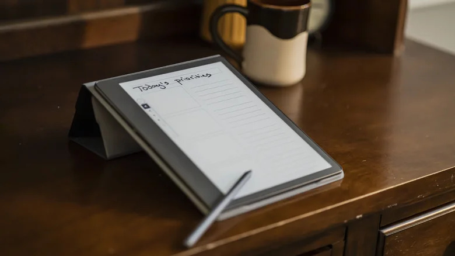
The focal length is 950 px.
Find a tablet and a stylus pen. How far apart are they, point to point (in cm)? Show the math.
Tablet: pixel (216, 131), depth ~ 108.2 cm
Stylus pen: pixel (216, 211), depth ~ 98.8 cm
Offset across the image ~ 8.3 cm
Depth offset = 108.2 - 98.8 = 9.4 cm
Total distance = sqrt(offset across the image**2 + depth offset**2) = sqrt(8.3**2 + 9.4**2) = 12.5 cm
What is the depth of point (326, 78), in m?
1.38
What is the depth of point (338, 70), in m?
1.41
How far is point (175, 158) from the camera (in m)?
1.04
